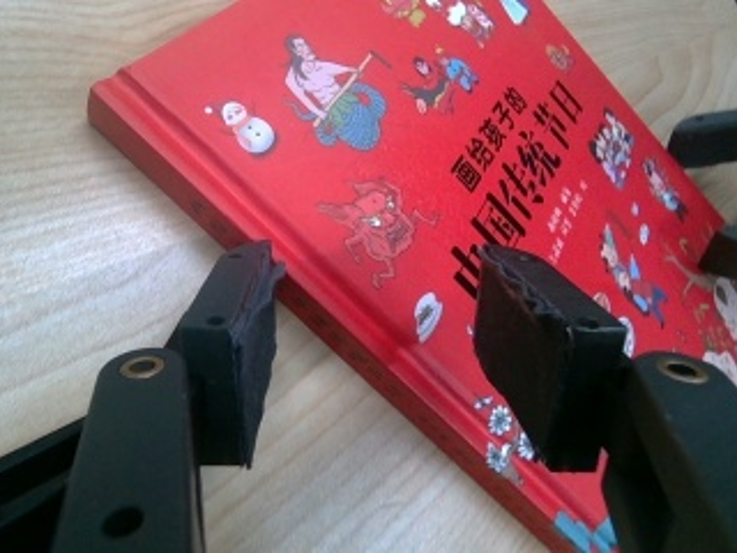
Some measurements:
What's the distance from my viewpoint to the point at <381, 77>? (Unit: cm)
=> About 12.9 centimetres
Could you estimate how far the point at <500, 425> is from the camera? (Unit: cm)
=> About 11.1 centimetres
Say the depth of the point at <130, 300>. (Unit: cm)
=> About 9.5 centimetres
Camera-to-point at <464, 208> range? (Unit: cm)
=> About 13.1 centimetres
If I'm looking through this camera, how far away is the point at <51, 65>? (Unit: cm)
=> About 10.0 centimetres
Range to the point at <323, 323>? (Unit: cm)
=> About 10.0 centimetres
